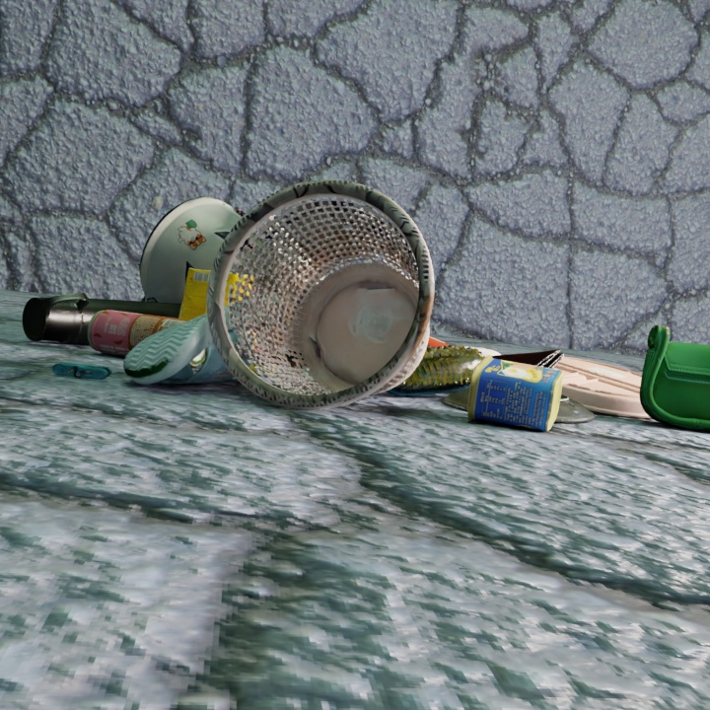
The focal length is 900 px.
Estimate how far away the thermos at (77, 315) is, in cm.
129.3
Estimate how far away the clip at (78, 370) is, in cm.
90.6
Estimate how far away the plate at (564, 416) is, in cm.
105.2
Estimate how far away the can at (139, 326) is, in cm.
114.9
